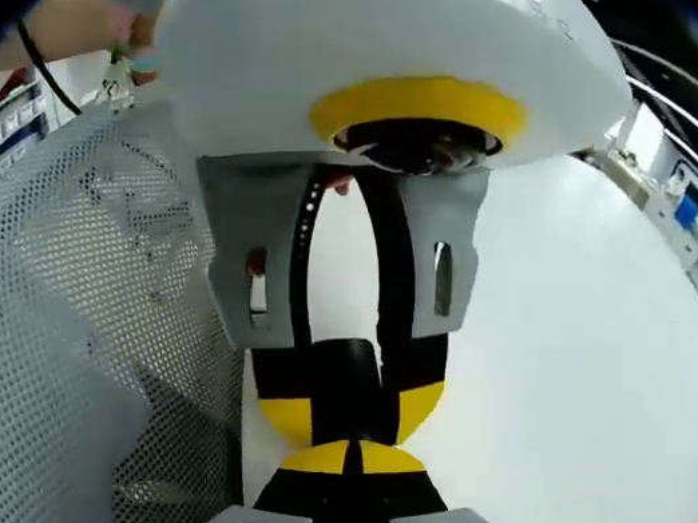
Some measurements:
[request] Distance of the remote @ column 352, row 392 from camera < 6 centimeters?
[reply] no
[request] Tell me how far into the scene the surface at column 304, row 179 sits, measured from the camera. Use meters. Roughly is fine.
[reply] 0.07 meters
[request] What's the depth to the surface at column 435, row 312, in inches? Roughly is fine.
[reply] 4 inches
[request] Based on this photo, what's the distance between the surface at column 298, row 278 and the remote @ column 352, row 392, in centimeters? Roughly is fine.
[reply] 6 centimeters
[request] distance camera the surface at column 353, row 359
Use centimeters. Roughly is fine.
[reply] 13 centimeters
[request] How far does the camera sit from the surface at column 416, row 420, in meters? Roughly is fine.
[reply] 0.11 meters
